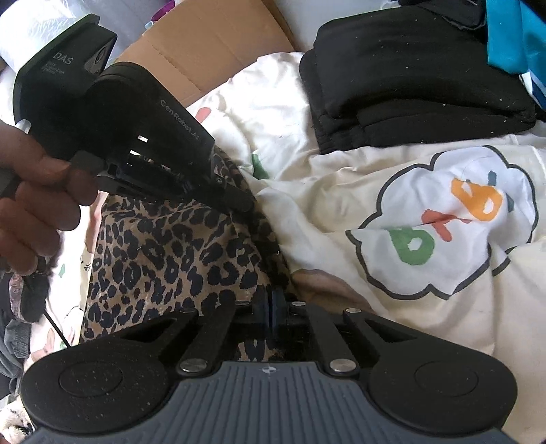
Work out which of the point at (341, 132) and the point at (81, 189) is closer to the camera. the point at (81, 189)
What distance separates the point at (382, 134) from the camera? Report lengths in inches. 7.5 inches
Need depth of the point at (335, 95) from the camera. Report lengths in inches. 8.7 inches
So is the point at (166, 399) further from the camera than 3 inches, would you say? no
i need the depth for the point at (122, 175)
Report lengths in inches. 6.2 inches
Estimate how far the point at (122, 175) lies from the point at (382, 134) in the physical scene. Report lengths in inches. 8.2 inches
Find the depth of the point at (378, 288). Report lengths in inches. 5.7 inches
